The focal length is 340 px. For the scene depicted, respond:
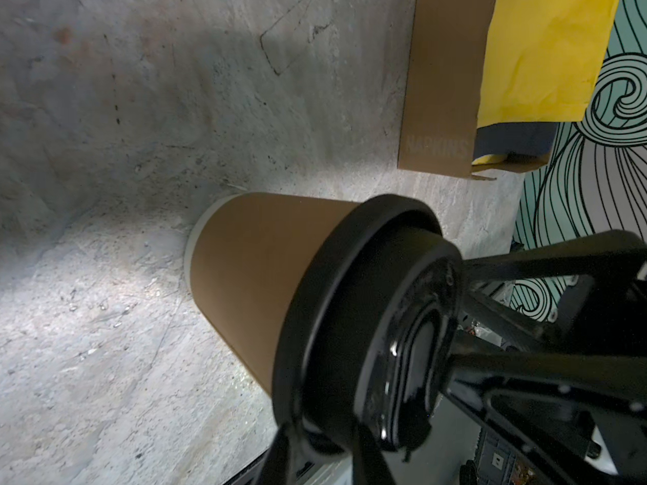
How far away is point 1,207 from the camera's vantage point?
0.11 metres

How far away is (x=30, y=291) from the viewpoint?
0.394 ft

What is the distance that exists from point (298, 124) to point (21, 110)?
0.388ft

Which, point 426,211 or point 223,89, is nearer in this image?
point 426,211

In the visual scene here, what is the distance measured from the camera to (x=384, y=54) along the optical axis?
22.8cm

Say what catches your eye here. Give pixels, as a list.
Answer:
- cup [248,277]

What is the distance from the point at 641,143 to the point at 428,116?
457 mm

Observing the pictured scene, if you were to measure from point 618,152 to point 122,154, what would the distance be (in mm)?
647

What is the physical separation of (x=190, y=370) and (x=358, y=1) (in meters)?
0.21

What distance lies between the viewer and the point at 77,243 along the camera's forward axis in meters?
0.13

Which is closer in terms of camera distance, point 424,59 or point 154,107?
point 154,107

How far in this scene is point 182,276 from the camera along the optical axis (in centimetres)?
16.1

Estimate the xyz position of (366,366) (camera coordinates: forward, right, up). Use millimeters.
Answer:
(87, 11, -29)

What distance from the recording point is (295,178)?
0.20 metres

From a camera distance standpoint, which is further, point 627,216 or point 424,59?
point 627,216

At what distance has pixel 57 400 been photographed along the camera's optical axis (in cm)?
13.5

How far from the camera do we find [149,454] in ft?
0.56

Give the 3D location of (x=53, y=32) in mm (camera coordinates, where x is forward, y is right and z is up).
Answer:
(109, -87, 63)
